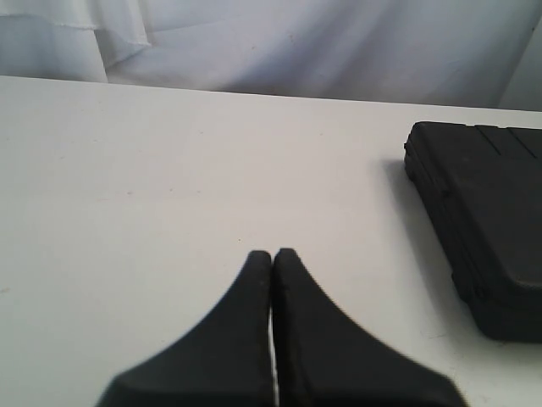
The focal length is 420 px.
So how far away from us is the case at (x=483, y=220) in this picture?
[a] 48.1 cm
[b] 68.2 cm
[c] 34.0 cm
[c]
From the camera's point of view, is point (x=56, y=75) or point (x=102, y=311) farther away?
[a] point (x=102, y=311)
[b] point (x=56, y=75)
[b]
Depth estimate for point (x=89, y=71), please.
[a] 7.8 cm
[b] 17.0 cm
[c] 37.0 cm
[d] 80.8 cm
[d]
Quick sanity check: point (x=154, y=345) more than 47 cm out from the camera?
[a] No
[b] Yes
[a]
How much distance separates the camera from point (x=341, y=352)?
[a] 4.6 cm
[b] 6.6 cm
[b]
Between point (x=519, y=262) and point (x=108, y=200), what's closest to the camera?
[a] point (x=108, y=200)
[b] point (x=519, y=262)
[b]
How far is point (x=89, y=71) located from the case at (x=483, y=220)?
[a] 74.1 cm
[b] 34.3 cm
[a]
